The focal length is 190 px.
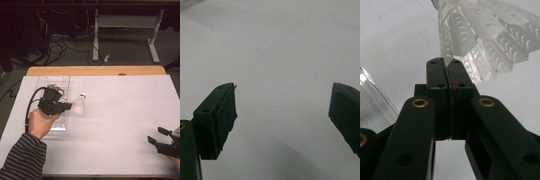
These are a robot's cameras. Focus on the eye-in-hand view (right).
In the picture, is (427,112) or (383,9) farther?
(383,9)

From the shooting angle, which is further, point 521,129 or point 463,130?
point 463,130

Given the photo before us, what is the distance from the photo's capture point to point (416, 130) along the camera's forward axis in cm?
6.4

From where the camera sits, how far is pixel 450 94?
0.09 m

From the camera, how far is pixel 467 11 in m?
0.10

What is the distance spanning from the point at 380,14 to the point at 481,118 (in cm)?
22.7

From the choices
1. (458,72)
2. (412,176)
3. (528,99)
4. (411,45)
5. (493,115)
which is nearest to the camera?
(412,176)

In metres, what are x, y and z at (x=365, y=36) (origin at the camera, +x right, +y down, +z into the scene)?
(-0.105, -0.067, 0.226)

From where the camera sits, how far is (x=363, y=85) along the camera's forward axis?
208 mm

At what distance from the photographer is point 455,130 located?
0.301 feet

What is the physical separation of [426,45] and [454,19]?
144mm

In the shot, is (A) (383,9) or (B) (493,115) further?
(A) (383,9)

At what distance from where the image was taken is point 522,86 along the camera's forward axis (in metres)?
0.27

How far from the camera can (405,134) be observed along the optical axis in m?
0.06

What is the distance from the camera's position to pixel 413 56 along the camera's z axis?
0.24m

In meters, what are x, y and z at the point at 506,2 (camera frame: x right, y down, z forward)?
(0.089, -0.141, 0.309)

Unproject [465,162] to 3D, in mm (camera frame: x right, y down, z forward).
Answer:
(16, 81, 215)

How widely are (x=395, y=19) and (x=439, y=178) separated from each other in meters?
0.20

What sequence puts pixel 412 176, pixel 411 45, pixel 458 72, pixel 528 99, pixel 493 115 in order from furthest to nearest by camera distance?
1. pixel 528 99
2. pixel 411 45
3. pixel 458 72
4. pixel 493 115
5. pixel 412 176

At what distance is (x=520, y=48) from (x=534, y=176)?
0.08 metres

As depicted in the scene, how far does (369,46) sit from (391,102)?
0.08 m

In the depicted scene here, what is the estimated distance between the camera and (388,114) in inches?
8.13

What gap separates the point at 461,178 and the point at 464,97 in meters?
0.15
